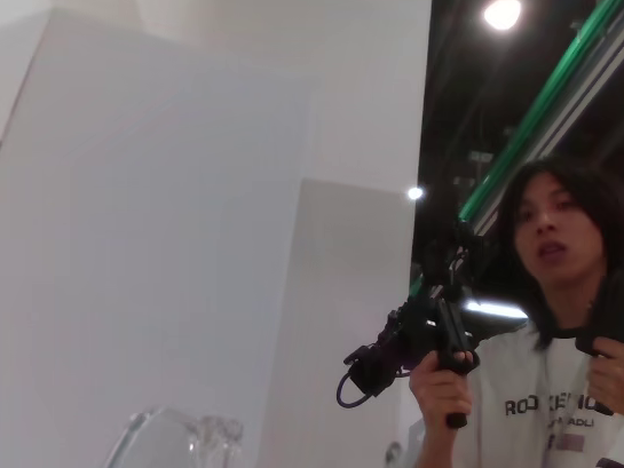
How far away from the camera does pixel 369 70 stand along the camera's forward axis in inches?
89.15

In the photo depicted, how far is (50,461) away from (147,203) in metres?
0.332

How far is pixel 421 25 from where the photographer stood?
2366 millimetres

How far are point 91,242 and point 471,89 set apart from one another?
3939 millimetres

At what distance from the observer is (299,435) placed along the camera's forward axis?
1.768 meters

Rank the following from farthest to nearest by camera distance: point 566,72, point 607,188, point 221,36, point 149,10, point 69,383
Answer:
point 566,72 → point 221,36 → point 149,10 → point 607,188 → point 69,383

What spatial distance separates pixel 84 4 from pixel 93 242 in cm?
56.9

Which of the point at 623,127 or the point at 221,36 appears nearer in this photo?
the point at 221,36

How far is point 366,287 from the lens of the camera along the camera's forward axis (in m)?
1.944

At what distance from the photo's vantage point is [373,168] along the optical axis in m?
2.107

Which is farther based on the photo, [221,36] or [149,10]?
[221,36]

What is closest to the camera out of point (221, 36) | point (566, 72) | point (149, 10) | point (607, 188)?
point (607, 188)

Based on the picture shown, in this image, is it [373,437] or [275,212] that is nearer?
[275,212]

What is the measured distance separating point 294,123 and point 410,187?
43.44 inches

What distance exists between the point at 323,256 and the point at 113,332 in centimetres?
116.8

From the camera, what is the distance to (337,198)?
2052mm

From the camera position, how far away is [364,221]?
2027 mm

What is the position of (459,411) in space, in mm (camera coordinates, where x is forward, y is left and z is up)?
(891, -187, -225)

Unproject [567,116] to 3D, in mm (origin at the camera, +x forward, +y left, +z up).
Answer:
(3655, -1335, 618)

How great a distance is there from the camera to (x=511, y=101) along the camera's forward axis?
4.440 m

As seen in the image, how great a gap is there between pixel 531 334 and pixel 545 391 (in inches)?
4.21

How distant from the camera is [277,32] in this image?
2295mm

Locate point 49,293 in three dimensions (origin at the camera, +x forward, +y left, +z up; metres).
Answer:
(0.837, 0.311, -0.071)
